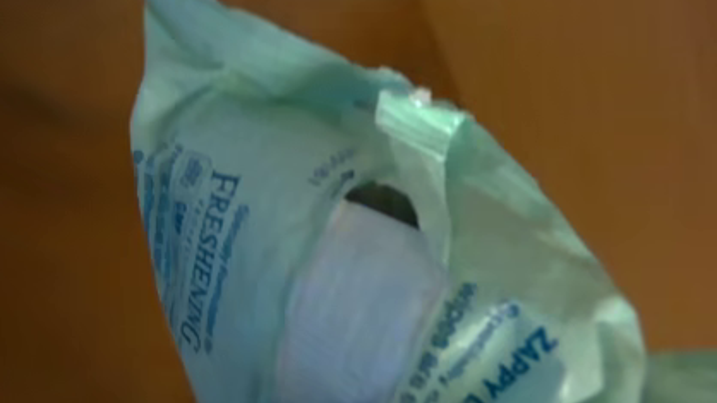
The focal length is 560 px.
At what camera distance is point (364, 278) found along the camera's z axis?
6.1 centimetres

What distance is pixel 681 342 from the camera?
48.8 centimetres

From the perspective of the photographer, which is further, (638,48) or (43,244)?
(638,48)

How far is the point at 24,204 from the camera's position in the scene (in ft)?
0.81

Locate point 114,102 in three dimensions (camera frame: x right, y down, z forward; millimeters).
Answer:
(-137, -56, 298)

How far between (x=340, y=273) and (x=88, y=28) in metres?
0.30

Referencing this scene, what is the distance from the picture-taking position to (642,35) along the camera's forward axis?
0.46m

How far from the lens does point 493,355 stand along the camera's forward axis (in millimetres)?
60

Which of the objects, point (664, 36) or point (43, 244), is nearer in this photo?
point (43, 244)

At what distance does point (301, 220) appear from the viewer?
0.06 metres

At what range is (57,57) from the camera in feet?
0.93

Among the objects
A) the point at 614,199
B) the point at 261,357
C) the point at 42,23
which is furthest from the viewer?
the point at 614,199

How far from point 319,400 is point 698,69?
0.47 metres

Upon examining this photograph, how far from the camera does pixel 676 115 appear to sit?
456mm

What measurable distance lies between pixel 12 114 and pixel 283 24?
0.22 meters

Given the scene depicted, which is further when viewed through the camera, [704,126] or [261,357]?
[704,126]

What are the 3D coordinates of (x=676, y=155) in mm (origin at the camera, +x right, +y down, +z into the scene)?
(238, -34, 461)

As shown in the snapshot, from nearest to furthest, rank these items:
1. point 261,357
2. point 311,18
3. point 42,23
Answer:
point 261,357, point 42,23, point 311,18

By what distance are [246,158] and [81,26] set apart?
0.936 ft

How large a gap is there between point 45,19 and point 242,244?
289 millimetres

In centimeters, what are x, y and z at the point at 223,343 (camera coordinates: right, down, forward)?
(-1.6, 1.7, 6.5)

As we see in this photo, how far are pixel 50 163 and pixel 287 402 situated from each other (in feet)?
0.83

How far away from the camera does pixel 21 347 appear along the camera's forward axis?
225 millimetres
